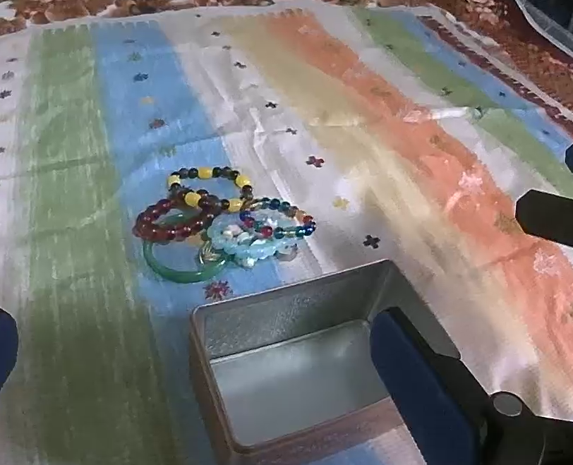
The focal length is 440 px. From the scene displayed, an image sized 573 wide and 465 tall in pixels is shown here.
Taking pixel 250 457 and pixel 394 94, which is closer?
pixel 250 457

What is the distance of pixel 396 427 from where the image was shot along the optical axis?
268mm

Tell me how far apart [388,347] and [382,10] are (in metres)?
0.960

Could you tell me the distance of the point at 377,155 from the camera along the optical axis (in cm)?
47.8

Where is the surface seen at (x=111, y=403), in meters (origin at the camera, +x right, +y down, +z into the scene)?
(-0.106, 0.112, 0.246)

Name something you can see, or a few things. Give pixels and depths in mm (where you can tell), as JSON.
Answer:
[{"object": "open metal tin", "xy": [298, 362], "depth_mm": 297}, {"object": "striped cloth", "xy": [60, 165], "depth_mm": 397}, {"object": "green bangle", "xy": [182, 267]}]

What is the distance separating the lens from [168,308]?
0.312 meters

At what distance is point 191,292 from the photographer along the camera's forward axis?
0.326 m

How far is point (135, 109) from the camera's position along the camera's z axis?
483mm

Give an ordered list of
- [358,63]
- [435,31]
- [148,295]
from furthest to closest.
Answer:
1. [435,31]
2. [358,63]
3. [148,295]

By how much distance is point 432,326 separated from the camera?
25.7 centimetres

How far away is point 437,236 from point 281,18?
55.1cm

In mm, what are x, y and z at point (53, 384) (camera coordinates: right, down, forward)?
(-146, 104, 241)

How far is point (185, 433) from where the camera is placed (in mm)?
246

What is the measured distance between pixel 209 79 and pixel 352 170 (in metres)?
0.242

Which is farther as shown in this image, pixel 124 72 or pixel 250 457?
pixel 124 72

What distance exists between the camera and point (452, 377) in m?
0.086

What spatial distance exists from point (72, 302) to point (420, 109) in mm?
509
